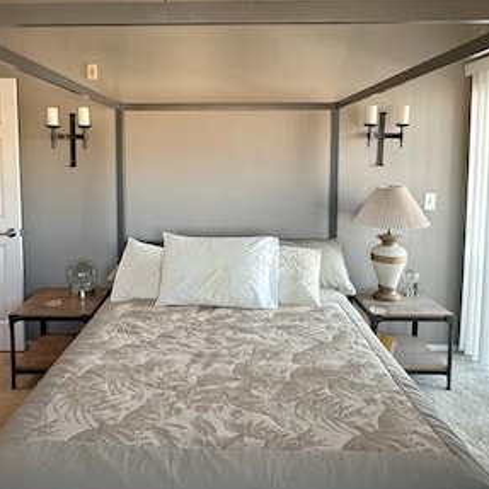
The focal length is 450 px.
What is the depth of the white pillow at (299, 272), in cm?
271.9
